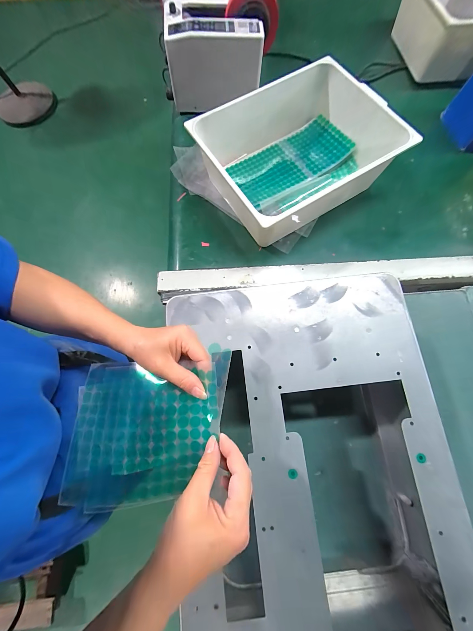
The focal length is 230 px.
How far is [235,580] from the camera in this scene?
0.351m

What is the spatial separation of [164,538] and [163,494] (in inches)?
2.49

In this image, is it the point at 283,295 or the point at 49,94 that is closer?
the point at 283,295

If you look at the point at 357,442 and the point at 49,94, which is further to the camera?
the point at 49,94

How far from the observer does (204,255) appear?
49.7cm

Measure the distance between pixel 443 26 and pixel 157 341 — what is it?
37.32 inches

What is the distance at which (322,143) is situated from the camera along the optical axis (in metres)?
0.548

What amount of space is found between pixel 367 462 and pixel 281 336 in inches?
11.51

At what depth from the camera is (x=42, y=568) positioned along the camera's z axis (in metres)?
0.899

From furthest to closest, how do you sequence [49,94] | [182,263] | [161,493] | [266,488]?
[49,94] → [182,263] → [266,488] → [161,493]

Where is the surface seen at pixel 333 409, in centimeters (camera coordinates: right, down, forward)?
(18.0, 17.3, 42.2)

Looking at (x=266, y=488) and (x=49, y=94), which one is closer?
(x=266, y=488)

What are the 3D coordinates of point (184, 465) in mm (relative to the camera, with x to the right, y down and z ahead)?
(-55, 159, 242)

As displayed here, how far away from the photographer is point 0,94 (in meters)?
1.556

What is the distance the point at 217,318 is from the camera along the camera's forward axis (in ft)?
1.074

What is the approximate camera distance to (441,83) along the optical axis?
2.066ft

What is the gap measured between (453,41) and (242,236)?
701 millimetres

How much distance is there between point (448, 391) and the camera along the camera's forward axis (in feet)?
1.390

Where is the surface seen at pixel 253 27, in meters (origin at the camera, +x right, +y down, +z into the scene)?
(0.038, -0.633, 0.502)

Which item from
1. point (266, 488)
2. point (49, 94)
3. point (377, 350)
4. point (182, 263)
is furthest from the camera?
point (49, 94)

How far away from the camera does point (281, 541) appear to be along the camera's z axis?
0.878 feet

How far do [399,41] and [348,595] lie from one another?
1.199 metres

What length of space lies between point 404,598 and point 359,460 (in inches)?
6.62
